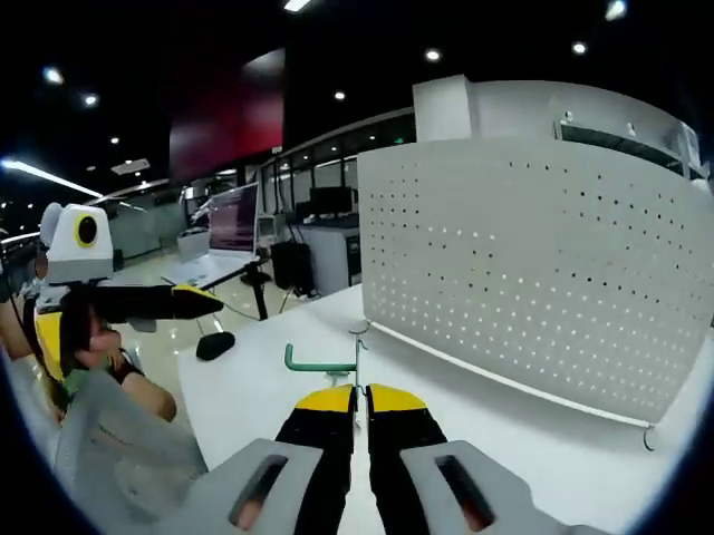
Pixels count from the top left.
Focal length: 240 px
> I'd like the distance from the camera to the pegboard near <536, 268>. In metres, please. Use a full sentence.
Looking through the camera, the pegboard near <536, 268> is about 0.25m away.
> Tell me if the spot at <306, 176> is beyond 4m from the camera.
yes
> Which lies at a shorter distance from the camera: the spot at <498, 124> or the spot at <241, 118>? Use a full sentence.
Between the spot at <498, 124> and the spot at <241, 118>, the one that comes first in depth is the spot at <241, 118>.
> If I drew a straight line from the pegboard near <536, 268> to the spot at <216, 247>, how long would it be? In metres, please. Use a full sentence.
The vector from the pegboard near <536, 268> to the spot at <216, 247> has a length of 0.96m.
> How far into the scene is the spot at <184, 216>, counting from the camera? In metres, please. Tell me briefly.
The spot at <184, 216> appears at a camera distance of 4.34m.
